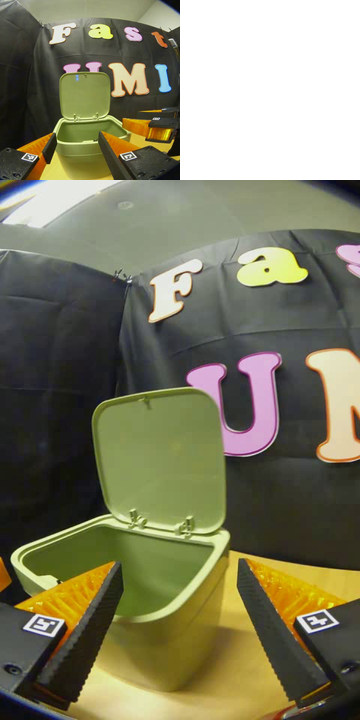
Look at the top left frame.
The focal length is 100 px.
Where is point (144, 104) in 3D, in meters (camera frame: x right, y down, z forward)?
(0.469, 0.133, 0.702)

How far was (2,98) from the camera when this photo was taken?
385mm

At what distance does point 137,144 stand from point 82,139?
38.1 cm

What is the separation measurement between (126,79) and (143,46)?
44.1 centimetres

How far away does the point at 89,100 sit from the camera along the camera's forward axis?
35.7 cm

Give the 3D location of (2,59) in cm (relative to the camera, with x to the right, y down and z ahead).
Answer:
(-51.5, -21.4, 34.7)

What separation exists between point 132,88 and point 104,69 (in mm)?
286

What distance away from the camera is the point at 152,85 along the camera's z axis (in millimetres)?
692

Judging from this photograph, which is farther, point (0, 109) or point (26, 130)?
point (26, 130)

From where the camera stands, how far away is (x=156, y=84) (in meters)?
0.687

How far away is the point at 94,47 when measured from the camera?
725 mm

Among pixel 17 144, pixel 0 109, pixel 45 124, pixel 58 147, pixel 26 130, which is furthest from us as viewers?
pixel 45 124

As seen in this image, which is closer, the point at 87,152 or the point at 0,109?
the point at 87,152

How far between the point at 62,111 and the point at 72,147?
18.5 centimetres

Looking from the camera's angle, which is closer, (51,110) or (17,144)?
(17,144)

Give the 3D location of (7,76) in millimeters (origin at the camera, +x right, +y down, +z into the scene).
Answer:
(-521, -102, 422)

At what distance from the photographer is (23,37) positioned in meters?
0.510

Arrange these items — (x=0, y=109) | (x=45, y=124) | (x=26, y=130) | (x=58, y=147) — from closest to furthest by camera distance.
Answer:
(x=58, y=147) → (x=0, y=109) → (x=26, y=130) → (x=45, y=124)

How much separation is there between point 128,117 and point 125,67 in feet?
1.509

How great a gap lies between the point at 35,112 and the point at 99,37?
993 millimetres

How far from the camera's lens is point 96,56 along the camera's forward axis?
721mm

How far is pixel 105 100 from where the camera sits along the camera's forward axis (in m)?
0.366

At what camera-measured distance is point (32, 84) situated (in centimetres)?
73.2
